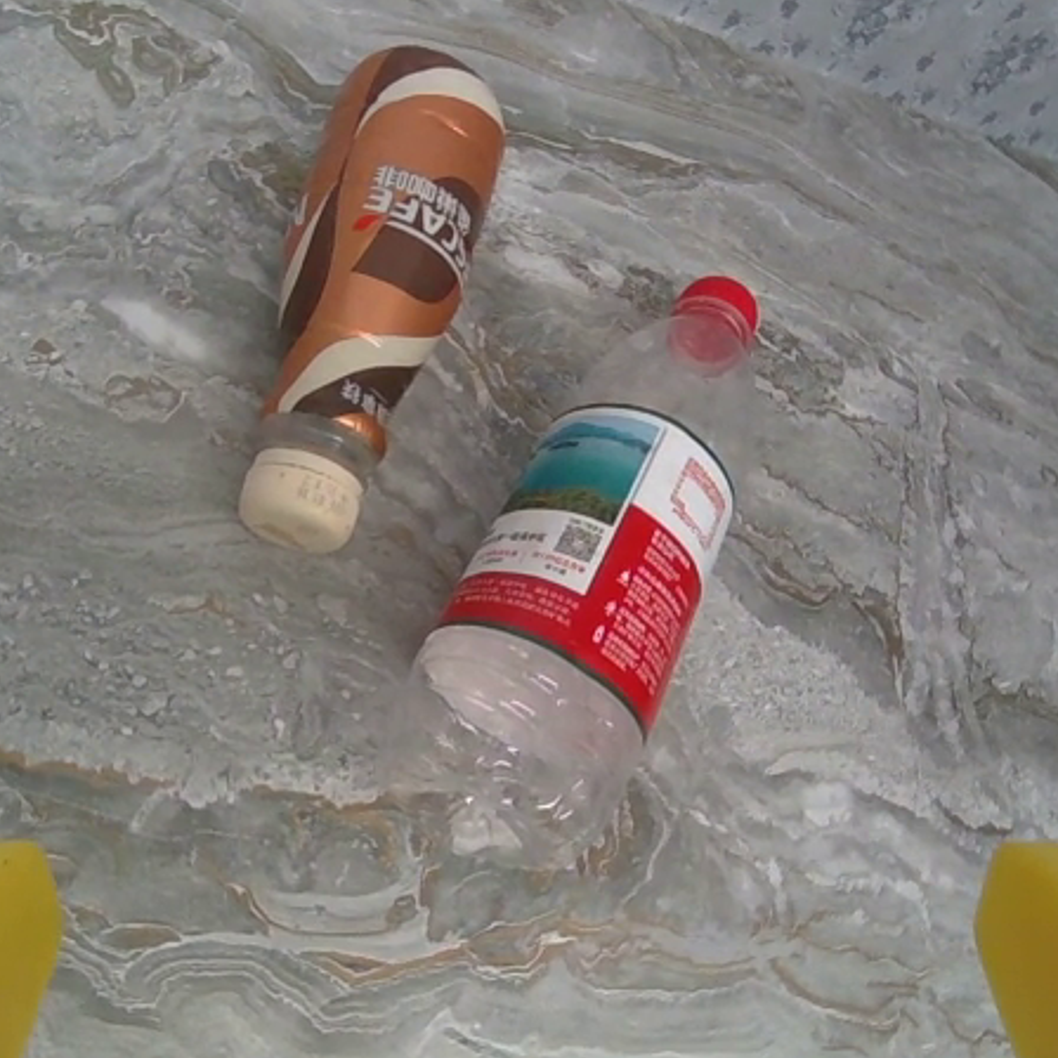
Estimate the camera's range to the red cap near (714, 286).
Approx. 346mm
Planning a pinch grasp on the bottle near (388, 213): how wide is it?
Approx. 50mm
